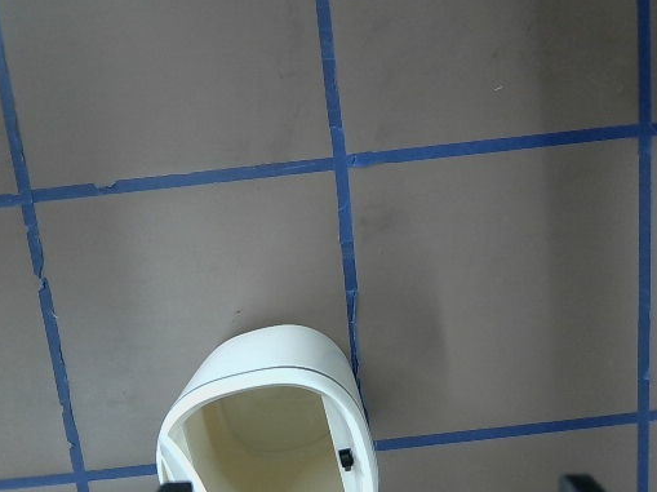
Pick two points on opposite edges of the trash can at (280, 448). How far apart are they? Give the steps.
Physical span ≈ 12.6 cm
Edge pixels: (161, 482), (367, 425)
Span in pixels = √((367 - 161)² + (482 - 425)²) = 214 px
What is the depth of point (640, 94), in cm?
44.7
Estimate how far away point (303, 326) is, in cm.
47.8
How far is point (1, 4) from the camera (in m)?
0.42
